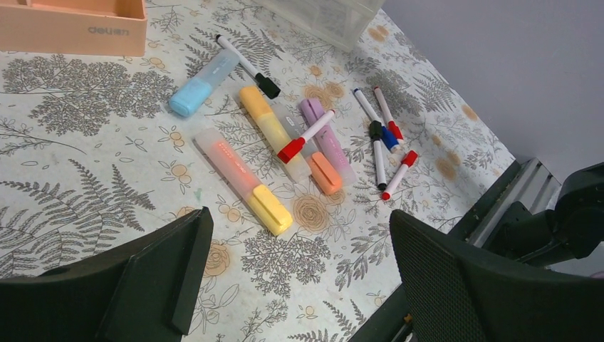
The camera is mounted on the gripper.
**Question:** In OpenGL-style texture coordinates with v = 0 at the bottom of the image, which has the greater v, the yellow highlighter located at x=252, y=190 or the purple highlighter located at x=311, y=107?
**Answer:** the purple highlighter

**Question:** Should someone who says the yellow highlighter located at x=252, y=190 appears right of the gripper in the wrist camera view be corrected?
**Answer:** yes

